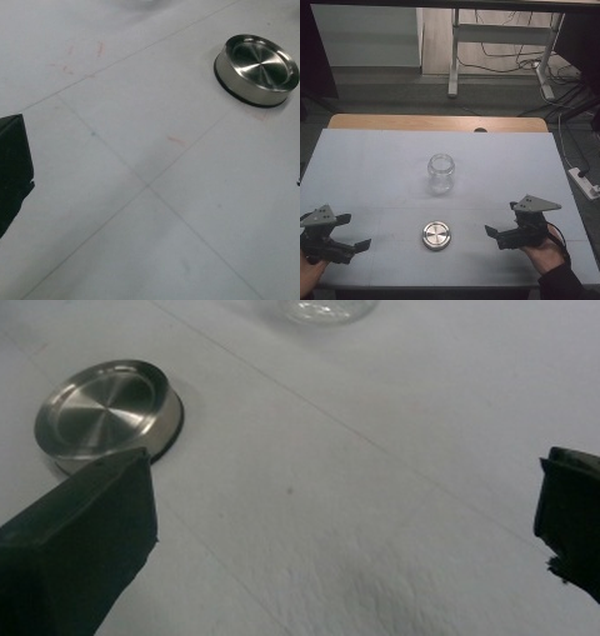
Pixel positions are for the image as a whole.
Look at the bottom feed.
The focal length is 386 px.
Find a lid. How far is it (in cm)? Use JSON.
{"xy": [107, 414], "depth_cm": 20.2}
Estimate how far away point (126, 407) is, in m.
0.203
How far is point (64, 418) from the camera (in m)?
0.202
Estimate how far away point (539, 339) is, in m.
0.235
